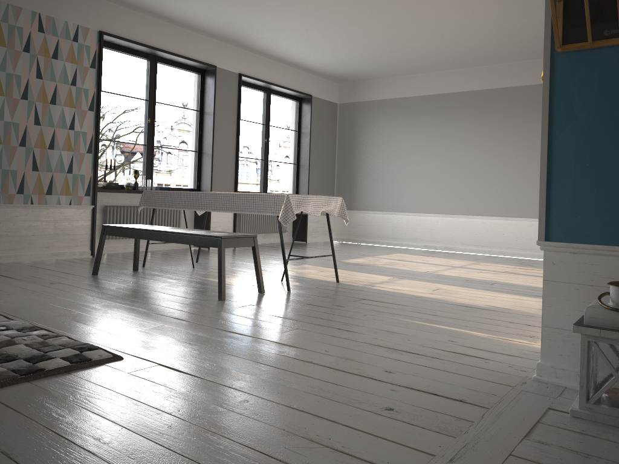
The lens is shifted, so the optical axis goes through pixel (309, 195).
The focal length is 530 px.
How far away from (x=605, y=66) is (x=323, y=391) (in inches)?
68.1

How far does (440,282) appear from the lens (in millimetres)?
5130

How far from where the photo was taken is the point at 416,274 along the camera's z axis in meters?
5.65

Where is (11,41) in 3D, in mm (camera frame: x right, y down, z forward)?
(-3026, -1561, 5436)

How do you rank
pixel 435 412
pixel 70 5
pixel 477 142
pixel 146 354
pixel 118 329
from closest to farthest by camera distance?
pixel 435 412 → pixel 146 354 → pixel 118 329 → pixel 70 5 → pixel 477 142

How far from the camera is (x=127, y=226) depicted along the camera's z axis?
4.61 m

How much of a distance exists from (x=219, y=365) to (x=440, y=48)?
6480mm

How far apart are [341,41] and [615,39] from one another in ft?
18.6

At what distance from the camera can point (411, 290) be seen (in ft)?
15.0

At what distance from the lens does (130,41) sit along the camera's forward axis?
6.51 m

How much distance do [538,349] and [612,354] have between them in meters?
0.97

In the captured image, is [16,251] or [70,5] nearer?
[16,251]

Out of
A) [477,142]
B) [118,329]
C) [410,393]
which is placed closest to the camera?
[410,393]

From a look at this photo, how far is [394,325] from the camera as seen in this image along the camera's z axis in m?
3.22

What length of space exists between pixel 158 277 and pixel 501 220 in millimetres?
5588

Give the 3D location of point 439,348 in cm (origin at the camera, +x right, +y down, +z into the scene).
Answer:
(66, 78, 273)

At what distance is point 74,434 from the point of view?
1.62m

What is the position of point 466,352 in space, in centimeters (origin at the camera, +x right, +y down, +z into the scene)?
(79, 79, 268)

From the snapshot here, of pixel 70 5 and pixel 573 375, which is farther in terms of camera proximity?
pixel 70 5

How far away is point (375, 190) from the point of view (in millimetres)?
9677

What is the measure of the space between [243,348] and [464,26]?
550 centimetres

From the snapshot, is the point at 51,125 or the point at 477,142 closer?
the point at 51,125

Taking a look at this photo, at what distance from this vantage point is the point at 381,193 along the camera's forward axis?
960cm
